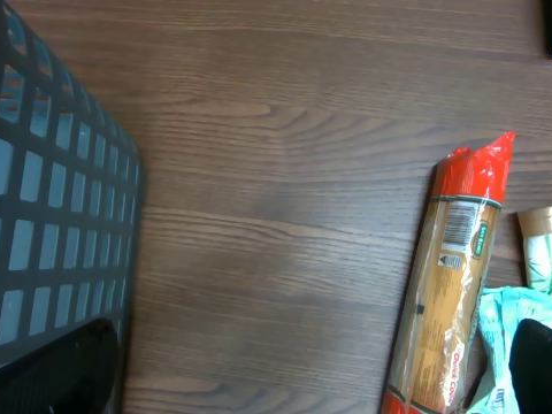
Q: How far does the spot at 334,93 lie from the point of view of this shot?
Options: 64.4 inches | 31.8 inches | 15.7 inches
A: 15.7 inches
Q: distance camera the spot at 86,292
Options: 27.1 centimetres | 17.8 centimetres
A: 27.1 centimetres
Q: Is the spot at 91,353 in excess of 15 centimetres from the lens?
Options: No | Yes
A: No
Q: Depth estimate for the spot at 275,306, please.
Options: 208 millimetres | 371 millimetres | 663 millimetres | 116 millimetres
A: 371 millimetres
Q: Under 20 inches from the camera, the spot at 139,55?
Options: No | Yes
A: Yes
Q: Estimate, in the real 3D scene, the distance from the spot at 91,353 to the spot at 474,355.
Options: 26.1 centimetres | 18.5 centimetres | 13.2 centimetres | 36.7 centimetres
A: 36.7 centimetres
